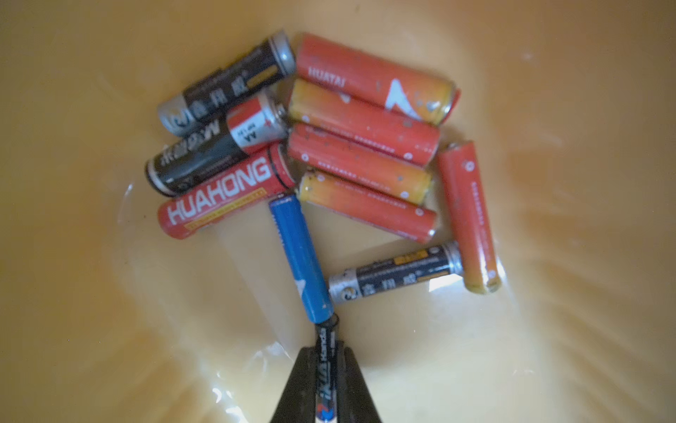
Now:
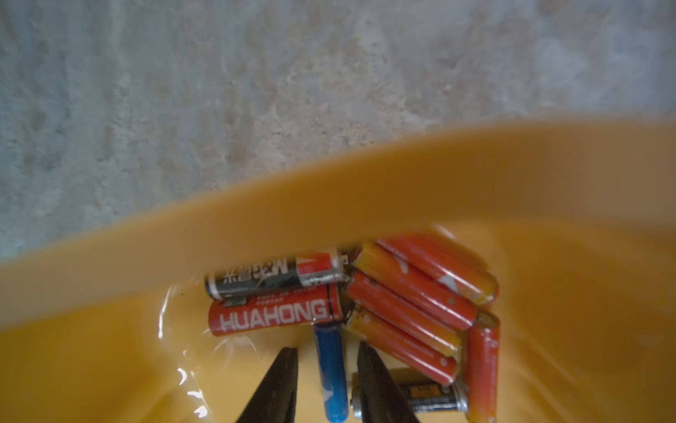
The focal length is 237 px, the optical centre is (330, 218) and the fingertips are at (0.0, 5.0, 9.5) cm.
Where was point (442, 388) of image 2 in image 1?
[429, 249]
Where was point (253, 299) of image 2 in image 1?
[197, 181]
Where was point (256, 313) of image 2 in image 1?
[200, 193]
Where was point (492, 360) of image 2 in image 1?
[473, 189]
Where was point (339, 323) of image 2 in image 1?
[293, 191]
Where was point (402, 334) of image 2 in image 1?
[364, 189]
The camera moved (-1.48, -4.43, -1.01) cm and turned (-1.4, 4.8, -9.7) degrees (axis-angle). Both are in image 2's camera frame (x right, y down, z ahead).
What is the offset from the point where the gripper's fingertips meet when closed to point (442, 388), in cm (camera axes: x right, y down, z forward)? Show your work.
Match in image 1: (429, 249)
Lens distortion: small
Corrected for the turn = (429, 249) rotated by (1.4, -4.8, 9.7) degrees = (400, 256)
Disparity in y = 256 − 388 = -132 px
Pixels from centre = 256 − 218 = 38 px
Depth = (focal length × move down − pixels from centre × move ahead) / disparity = (237 × (-4.43) − 38 × (-1.01)) / (-132) = (-1049.91 − (-38.38)) / (-132) = -1011.53 / (-132) = 7.7 cm
Right of the camera ≈ 3.6 cm
Down from the camera ≈ 5.1 cm
From the fingertips = (right, down, depth) − fingertips = (3.6, 5.1, 7.7) − (0.0, 5.0, 9.5) = (3.6, 0.1, -1.8) cm
Between the fingers? maybe
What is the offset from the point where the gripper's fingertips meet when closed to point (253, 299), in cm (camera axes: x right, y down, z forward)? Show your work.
Match in image 1: (197, 181)
Lens distortion: small
Corrected for the turn = (197, 181) rotated by (1.4, -4.8, 9.7) degrees = (178, 148)
Disparity in y = 148 − 299 = -151 px
Pixels from centre = 148 − 218 = -70 px
Depth = (focal length × move down − pixels from centre × move ahead) / disparity = (237 × (-4.43) − (-70) × (-1.01)) / (-151) = (-1049.91 − 70.7) / (-151) = -1120.61 / (-151) = 7.4 cm
Right of the camera = (x − centre x) × depth / focal length = (253 − 330) × 7.4 / 237 = -2.4 cm
Down from the camera = (y − centre y) × depth / focal length = (299 − 218) × 7.4 / 237 = 2.5 cm
From the fingertips = (right, down, depth) − fingertips = (-2.4, 2.5, 7.4) − (0.0, 5.0, 9.5) = (-2.4, -2.5, -2.1) cm
Between the fingers? no
